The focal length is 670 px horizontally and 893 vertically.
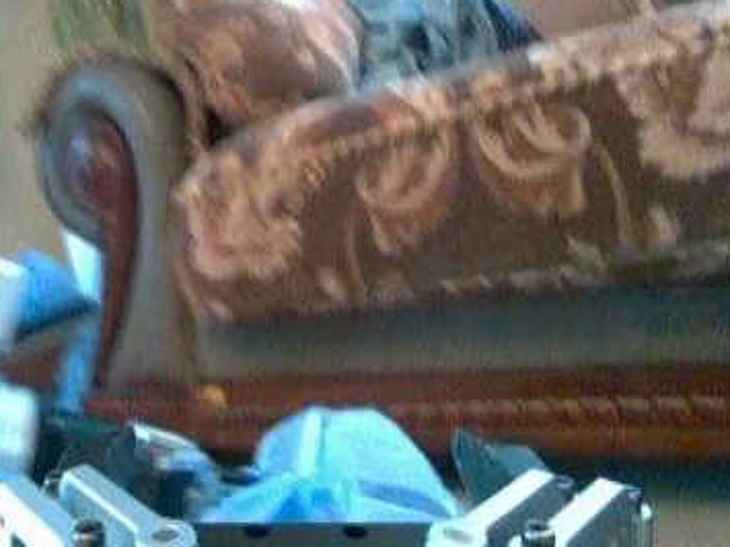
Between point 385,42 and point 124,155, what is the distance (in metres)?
0.67

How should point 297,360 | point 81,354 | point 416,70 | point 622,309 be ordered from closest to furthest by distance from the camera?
point 622,309 → point 297,360 → point 416,70 → point 81,354

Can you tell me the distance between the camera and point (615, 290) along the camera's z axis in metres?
0.89

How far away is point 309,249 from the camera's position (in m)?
0.93

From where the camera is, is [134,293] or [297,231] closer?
[297,231]

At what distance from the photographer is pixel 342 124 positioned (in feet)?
3.06

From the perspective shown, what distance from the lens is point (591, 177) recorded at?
2.632ft

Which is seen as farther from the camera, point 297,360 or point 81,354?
point 81,354

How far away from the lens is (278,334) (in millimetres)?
1052

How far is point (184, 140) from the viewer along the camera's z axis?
3.629ft

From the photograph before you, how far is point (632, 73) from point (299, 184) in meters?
0.42

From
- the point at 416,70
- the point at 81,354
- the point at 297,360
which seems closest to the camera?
the point at 297,360

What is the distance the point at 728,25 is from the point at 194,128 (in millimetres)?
753

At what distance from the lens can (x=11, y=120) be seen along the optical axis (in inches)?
101.38

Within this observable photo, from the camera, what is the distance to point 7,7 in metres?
2.60

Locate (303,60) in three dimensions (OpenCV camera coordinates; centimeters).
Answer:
(-10.9, -27.6, 114.5)

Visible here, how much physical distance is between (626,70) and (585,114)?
0.178ft

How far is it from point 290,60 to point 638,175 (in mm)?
575

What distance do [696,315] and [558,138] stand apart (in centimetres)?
23.3

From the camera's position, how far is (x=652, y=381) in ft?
2.93

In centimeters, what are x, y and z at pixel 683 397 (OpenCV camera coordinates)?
(37.5, 11.0, 87.9)

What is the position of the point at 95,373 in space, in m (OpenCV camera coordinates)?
(-0.496, 0.139, 1.180)

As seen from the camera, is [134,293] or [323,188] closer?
[323,188]
